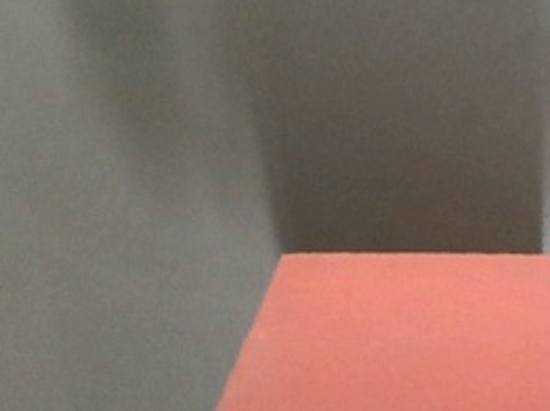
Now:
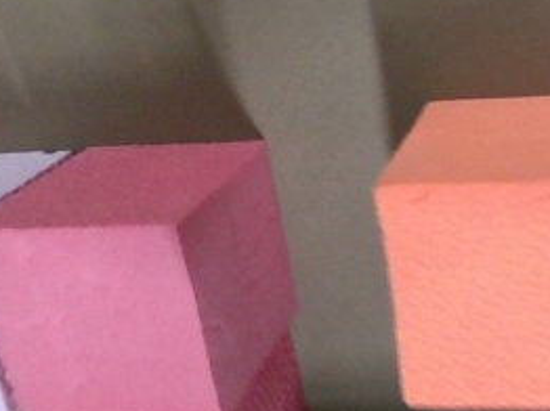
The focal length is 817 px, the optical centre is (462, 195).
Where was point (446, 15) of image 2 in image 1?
[134, 320]
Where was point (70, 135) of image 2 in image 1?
out of view
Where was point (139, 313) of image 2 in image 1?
out of view
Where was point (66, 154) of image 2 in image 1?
out of view
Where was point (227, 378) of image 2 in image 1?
out of view
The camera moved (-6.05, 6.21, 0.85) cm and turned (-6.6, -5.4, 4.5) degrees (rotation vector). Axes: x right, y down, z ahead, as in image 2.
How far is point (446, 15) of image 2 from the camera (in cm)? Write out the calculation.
In image 1: (134, 320)
Lens distortion: small
Without the rotation = (134, 320) rotated by (6.6, 5.4, -4.5) degrees = (230, 244)
Shift in y = 244 - 15 = 229 px
Pixels from centre = 244 - 195 = 49 px
Depth = (focal length * move down - pixels from centre * move ahead) / shift = (817 * 6.21 - 49 * 0.85) / 229 = (5073.57 - 41.65) / 229 = 5031.92 / 229 = 22.0 cm
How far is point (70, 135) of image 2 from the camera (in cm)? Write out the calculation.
In image 1: out of view, so can't triangulate
Depth ~ 25.0 cm
